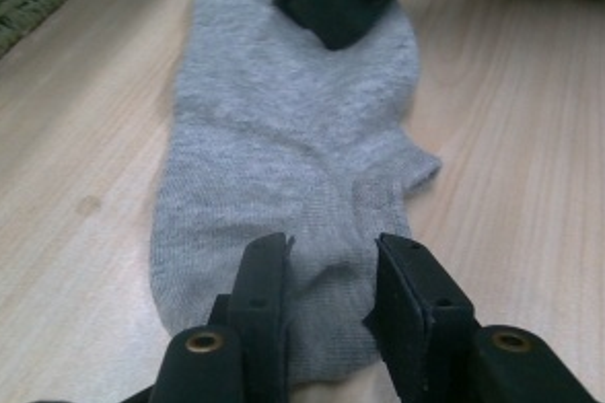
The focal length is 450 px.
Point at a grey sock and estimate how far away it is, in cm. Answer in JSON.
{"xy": [297, 163], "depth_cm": 11.5}
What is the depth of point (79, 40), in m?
0.142
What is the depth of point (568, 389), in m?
0.058
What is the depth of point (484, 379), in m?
0.063
